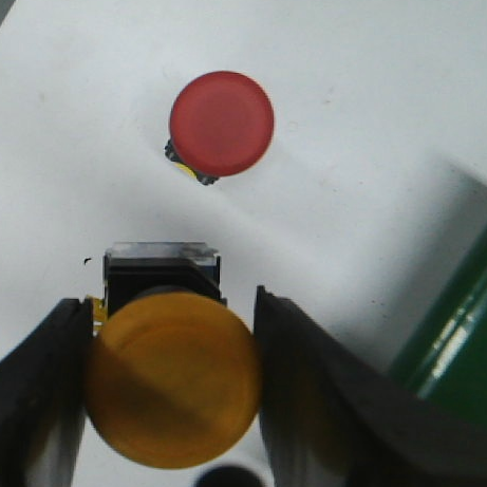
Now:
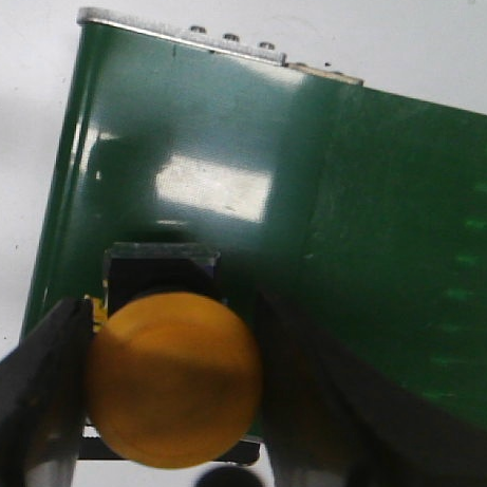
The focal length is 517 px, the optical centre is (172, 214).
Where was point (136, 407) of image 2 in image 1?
moved
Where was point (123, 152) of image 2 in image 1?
out of view
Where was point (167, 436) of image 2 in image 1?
moved
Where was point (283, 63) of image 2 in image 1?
out of view
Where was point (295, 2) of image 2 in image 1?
out of view
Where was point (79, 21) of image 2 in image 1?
out of view
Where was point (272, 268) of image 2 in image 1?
out of view
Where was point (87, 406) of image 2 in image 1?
on the gripper
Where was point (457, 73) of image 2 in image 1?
out of view
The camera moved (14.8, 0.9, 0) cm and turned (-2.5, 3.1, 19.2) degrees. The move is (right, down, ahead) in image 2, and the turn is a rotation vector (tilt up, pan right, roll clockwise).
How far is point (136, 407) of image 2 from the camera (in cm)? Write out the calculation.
In image 1: it moved, so can't triangulate
Depth ≈ 10.7 cm
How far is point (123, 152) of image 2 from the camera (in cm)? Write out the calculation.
In image 1: out of view, so can't triangulate
Depth ≈ 20.0 cm
